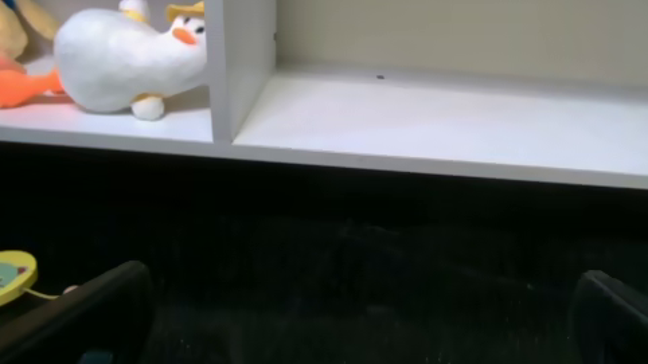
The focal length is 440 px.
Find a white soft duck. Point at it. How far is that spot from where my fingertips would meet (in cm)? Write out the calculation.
Where the fingertips would meet: pixel (368, 269), depth ≈ 9.8 cm
White soft duck: pixel (125, 65), depth ≈ 34.7 cm
Forward = object depth − fingertip depth = 34.7 − 9.8 = 24.9 cm
Right of the fingertips ≈ -19.2 cm
Down from the fingertips ≈ -8.8 cm
Straight-line distance = √(forward² + right² + down²) = √(24.9² + (-19.2)² + (-8.8)²) = 32.7 cm
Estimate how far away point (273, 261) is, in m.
0.366
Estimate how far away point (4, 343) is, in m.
0.060
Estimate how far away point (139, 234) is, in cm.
37.7
